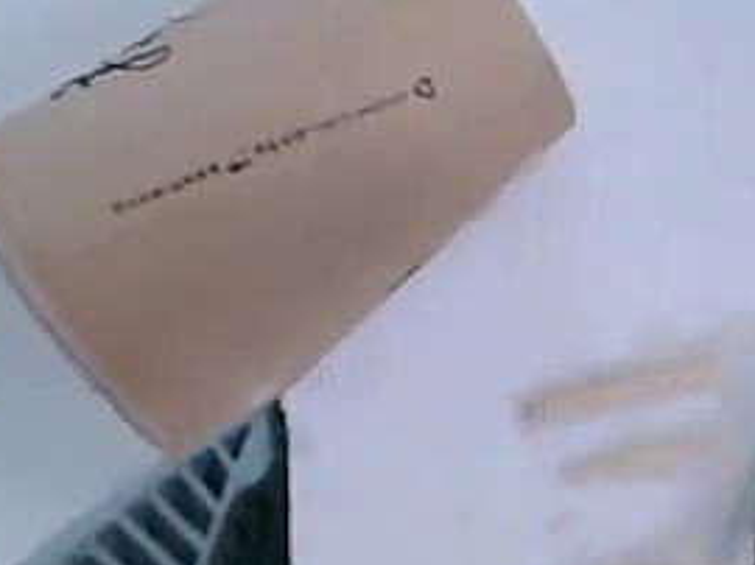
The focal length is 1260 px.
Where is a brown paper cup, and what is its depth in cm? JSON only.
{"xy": [269, 155], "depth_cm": 18.8}
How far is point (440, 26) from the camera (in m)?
0.190
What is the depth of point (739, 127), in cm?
23.2
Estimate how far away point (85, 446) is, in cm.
25.4
